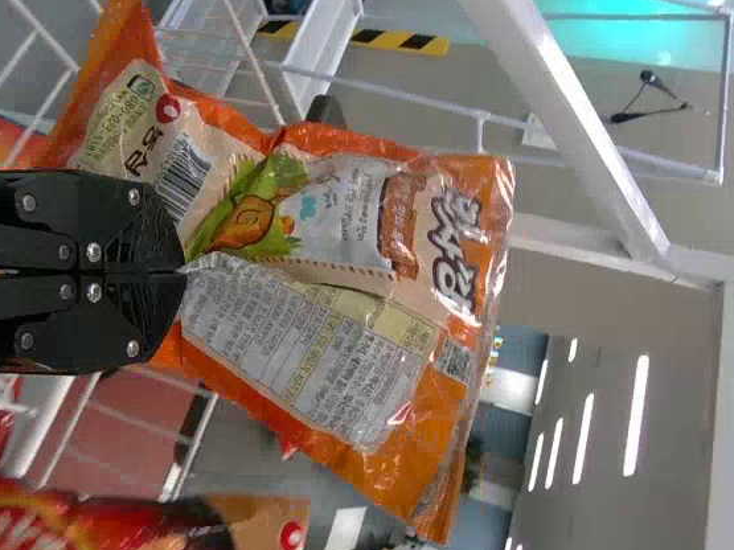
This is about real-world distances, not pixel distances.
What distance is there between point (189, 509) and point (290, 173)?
156 millimetres

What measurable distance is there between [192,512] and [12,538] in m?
0.066

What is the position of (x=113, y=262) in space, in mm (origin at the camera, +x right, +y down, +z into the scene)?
(-68, -3, 139)

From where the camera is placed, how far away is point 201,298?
17.0 centimetres

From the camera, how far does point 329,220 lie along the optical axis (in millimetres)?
170

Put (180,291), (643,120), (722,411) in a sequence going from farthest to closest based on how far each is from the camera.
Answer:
(643,120), (722,411), (180,291)

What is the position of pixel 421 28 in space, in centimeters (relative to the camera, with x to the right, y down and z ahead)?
(19.0, -86.9, 181.5)

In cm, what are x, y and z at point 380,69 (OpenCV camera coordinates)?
(4.6, -72.2, 181.2)

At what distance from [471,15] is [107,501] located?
239mm

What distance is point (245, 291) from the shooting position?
168 millimetres

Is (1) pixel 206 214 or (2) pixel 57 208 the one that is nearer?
(2) pixel 57 208

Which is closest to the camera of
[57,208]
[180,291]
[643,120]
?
[57,208]

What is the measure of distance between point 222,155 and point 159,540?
0.157 meters

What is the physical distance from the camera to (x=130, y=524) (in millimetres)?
211

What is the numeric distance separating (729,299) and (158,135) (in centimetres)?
27.4

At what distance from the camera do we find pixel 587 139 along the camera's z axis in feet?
0.683

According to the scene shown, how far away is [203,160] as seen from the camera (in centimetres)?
17.5

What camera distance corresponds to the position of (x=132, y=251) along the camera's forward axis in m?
0.144

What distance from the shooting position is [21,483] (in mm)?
214

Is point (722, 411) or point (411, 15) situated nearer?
point (722, 411)

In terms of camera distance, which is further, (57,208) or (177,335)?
(177,335)

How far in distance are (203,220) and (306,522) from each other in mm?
161

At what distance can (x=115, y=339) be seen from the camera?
13.7 centimetres
